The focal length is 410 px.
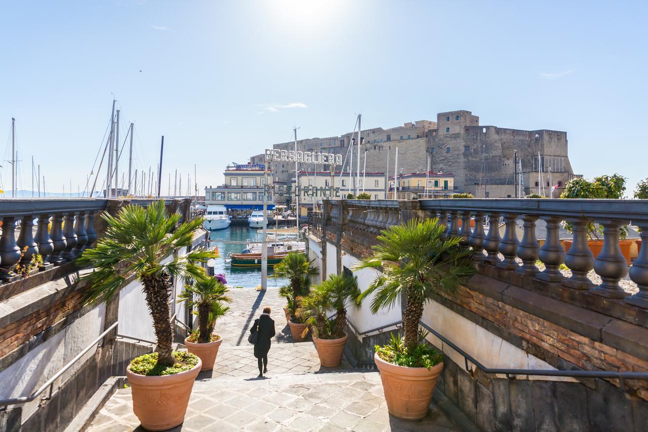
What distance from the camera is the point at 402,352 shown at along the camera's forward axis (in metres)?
4.75

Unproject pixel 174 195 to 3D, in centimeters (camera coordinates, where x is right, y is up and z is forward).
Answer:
(-2589, 352, 7069)

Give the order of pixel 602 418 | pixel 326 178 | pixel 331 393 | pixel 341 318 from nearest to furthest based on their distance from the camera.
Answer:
pixel 602 418 < pixel 331 393 < pixel 341 318 < pixel 326 178

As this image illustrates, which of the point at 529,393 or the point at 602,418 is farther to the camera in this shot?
the point at 529,393

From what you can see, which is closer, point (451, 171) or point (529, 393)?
point (529, 393)

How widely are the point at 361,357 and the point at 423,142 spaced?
7483cm

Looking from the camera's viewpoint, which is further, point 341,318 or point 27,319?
point 341,318

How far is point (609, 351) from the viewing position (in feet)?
8.71

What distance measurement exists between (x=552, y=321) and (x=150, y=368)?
402 centimetres

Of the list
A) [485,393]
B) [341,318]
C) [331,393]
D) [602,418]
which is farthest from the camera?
[341,318]

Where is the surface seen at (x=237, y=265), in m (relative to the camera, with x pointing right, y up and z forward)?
(-7.90, -4.54, 37.25)

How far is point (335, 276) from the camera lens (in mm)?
9070

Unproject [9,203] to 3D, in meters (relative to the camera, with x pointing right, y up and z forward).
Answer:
(-2.48, 0.10, 3.22)

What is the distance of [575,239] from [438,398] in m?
2.78

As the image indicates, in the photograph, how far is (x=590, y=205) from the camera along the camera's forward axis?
114 inches

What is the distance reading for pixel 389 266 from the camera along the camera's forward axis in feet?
18.5

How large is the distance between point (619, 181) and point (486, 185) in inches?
2656

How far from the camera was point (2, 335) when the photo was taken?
9.96ft

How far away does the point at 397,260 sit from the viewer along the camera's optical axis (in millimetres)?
4605

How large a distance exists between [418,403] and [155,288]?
3.17 metres

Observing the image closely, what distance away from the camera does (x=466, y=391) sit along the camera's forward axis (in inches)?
176

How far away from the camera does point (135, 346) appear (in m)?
6.59

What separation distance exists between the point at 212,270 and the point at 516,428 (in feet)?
71.9
